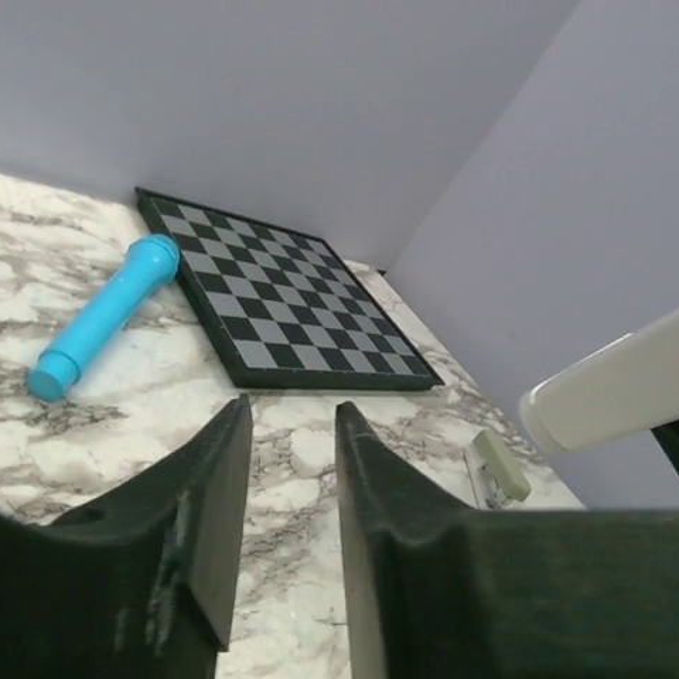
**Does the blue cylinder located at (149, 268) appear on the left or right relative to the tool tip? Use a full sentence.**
The blue cylinder located at (149, 268) lies to the gripper's left.

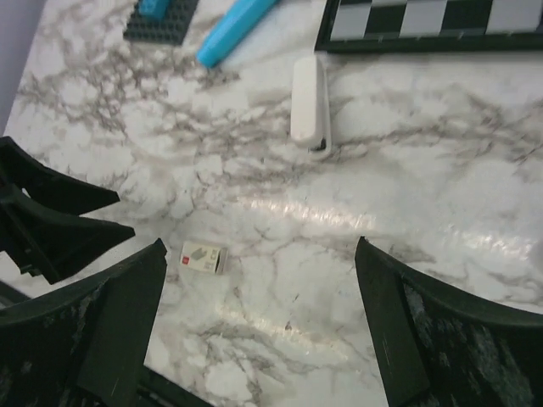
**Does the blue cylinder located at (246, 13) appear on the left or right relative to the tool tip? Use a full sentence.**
The blue cylinder located at (246, 13) lies to the gripper's left.

